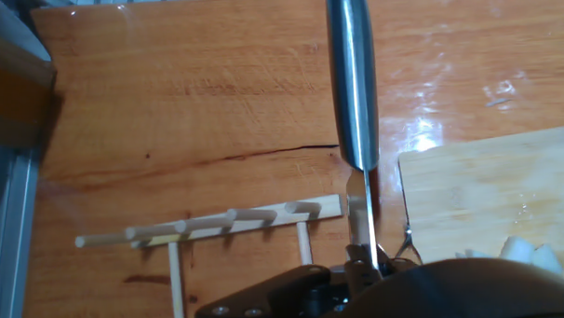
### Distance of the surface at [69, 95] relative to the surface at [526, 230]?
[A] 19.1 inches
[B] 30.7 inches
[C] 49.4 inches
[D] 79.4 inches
[A]

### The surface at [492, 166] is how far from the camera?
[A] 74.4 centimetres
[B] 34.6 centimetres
[B]

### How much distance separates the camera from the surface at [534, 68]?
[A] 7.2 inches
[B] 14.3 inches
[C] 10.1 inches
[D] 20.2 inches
[B]

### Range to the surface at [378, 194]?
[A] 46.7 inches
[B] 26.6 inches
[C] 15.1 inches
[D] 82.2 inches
[C]

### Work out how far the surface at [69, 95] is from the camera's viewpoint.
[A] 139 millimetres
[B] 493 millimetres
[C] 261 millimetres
[B]

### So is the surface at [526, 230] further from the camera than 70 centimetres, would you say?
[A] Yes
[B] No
[B]

